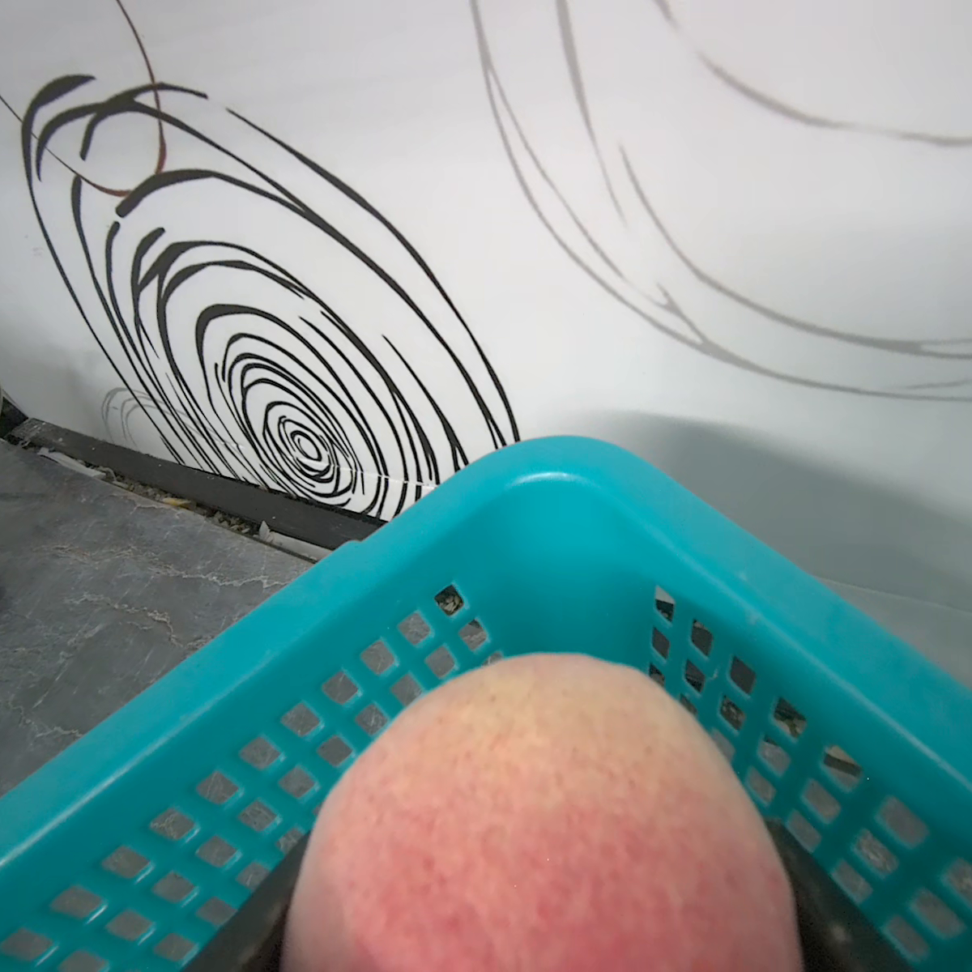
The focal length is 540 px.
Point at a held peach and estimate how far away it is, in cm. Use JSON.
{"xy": [543, 808], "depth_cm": 6.3}
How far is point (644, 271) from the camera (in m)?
0.17
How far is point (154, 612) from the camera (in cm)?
29.0
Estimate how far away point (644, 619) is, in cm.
13.5
